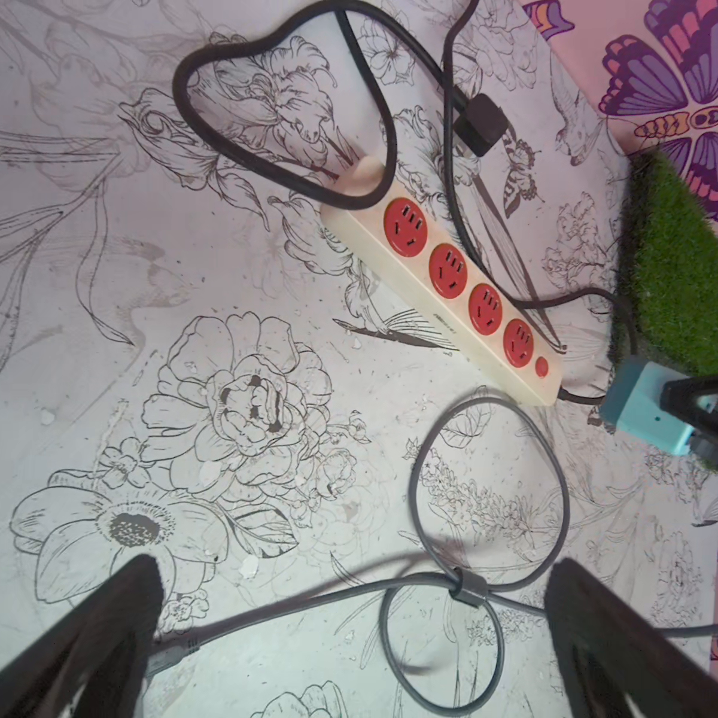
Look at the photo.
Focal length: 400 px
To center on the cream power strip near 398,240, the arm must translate right.
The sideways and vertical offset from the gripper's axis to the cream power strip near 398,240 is 26 mm right and 29 mm up.
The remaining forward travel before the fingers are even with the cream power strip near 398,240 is 205 mm.
